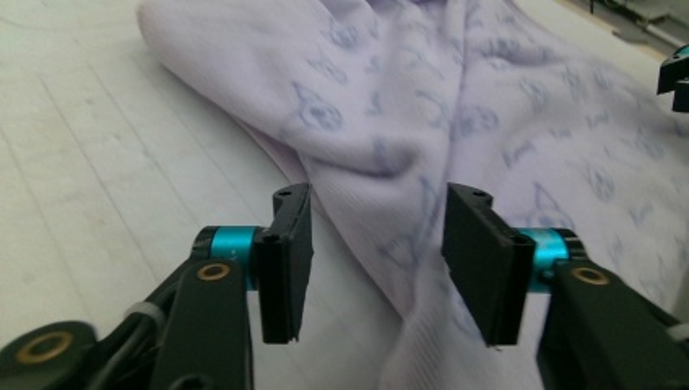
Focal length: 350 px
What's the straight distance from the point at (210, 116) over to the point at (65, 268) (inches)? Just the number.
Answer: 3.4
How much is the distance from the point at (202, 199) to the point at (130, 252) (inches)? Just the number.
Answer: 1.2
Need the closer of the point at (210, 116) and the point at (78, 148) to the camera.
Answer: point at (78, 148)
